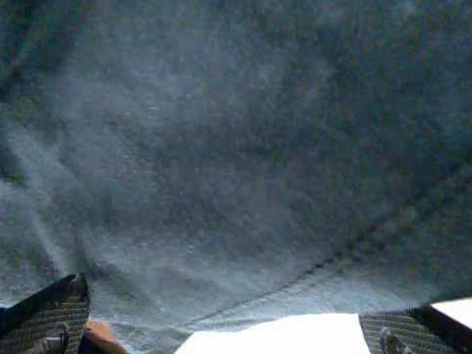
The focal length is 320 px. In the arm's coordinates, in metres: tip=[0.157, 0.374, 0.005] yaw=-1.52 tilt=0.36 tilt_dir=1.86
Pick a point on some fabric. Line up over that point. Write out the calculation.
Fabric: at (260, 157)
Where the gripper would land: (225, 287)
Error right in the image ≈ 0.007 m
Error up in the image ≈ 0.044 m
Image right, in the arm's axes = (cos(yaw), sin(yaw)) = (cos(-1.52), sin(-1.52)) = (0.051, -0.999)
Image up, in the arm's axes = (-sin(yaw), cos(yaw)) = (0.999, 0.051)
Move = error right × image right + error up × image up = 0.007 × (0.051, -0.999) + 0.044 × (0.999, 0.051) = (0.044, -0.005) m
New position = tip + move = (0.157, 0.374) + (0.044, -0.005) = (0.201, 0.369) m
Length of the move = √(0.044² + (-0.005)²) = 0.044 m
Already lined up (within 0.02 m)? 0.044 ≥ 0.02, so no
